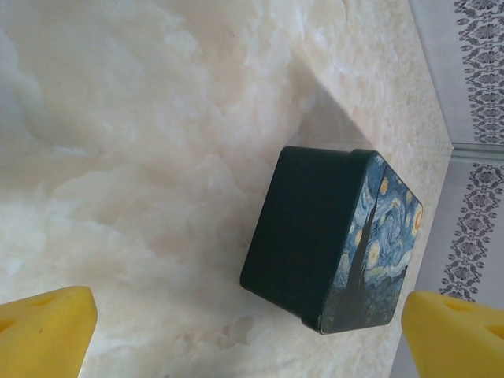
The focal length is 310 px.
Give the horizontal offset in the image from the fingertips to the rectangular tin @ <311, 236>. Give it in centimeters. Answer: right 4.3 centimeters
How far must you still advance to be level with the rectangular tin @ <311, 236>? Give it in centimeters. Answer: 11.0 centimeters
